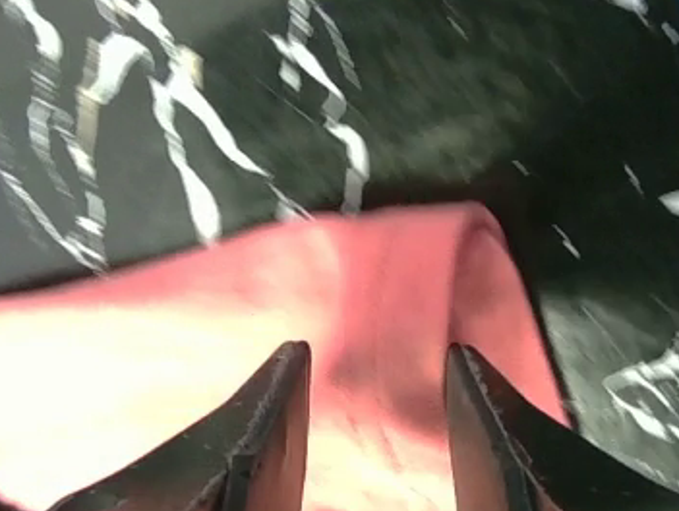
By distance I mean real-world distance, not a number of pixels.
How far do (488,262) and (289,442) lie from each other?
6.2cm

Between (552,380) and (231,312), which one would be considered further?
(231,312)

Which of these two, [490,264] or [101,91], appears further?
[101,91]

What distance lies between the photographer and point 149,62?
18.4cm

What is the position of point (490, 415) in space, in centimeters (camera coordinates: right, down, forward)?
(2.1, 2.2, 10.4)

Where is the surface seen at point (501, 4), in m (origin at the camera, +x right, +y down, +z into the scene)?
(0.030, -0.047, 0.139)

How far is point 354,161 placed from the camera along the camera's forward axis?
0.547 feet

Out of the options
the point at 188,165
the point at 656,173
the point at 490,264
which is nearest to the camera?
the point at 656,173

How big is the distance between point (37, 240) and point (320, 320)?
100mm

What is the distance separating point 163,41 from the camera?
180 mm

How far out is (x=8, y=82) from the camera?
8.23 inches

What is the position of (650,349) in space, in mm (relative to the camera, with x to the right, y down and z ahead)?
(63, 19, 150)

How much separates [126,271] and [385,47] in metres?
0.103

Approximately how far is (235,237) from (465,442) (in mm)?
92

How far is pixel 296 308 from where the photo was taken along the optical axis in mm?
181

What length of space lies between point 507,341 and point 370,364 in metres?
0.031

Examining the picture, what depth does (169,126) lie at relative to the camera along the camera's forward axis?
0.188 m

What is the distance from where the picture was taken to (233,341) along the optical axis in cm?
19.4

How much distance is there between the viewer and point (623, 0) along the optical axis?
129mm

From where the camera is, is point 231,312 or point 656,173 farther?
point 231,312

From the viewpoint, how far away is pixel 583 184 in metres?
0.144

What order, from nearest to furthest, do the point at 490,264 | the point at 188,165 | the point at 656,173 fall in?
the point at 656,173, the point at 490,264, the point at 188,165

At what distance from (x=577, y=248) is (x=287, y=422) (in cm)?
7.1
